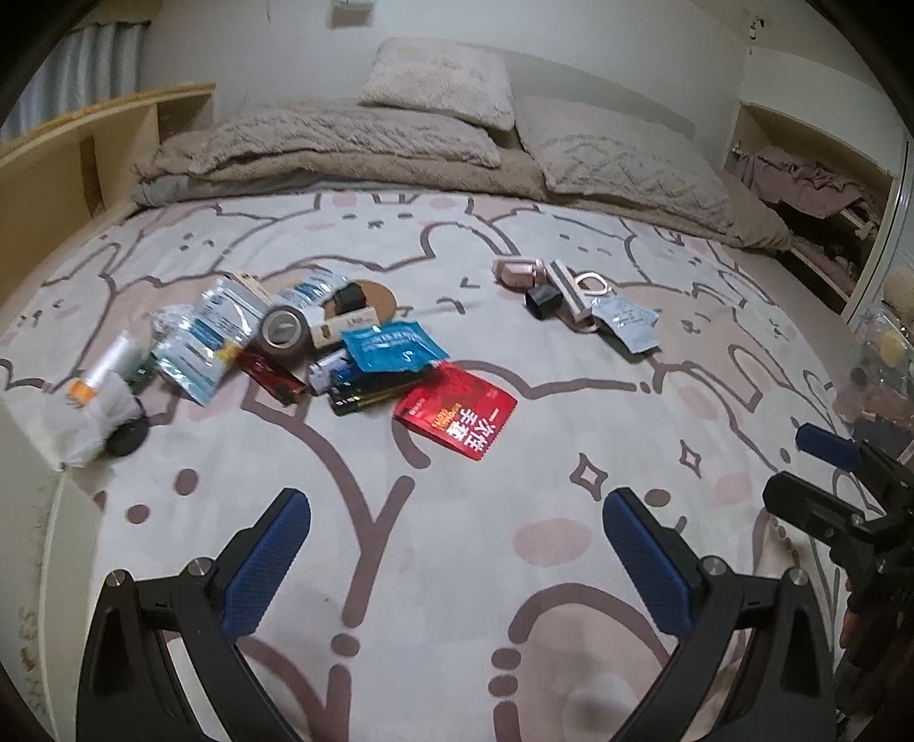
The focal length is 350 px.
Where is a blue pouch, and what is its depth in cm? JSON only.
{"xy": [392, 343], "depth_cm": 24.5}
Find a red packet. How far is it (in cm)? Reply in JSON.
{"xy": [457, 408], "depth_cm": 23.8}
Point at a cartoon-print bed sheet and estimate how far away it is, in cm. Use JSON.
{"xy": [457, 571], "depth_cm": 16.4}
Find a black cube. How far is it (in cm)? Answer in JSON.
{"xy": [542, 300], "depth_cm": 32.3}
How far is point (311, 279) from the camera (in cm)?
33.3
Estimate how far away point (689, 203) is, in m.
0.687
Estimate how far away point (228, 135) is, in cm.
45.9
